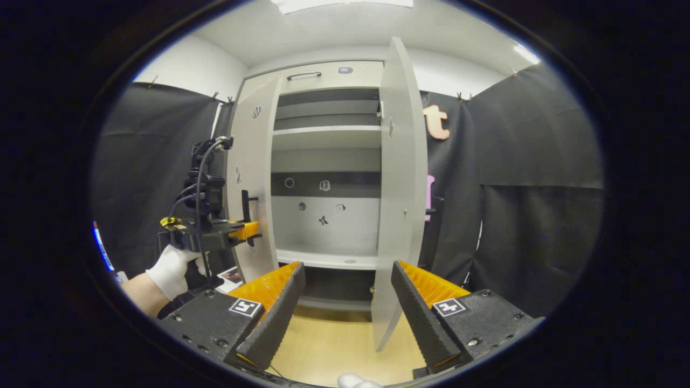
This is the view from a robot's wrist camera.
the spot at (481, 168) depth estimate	939 millimeters
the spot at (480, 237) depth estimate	1003 millimeters
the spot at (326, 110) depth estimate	586 millimeters
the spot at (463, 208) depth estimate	1021 millimeters
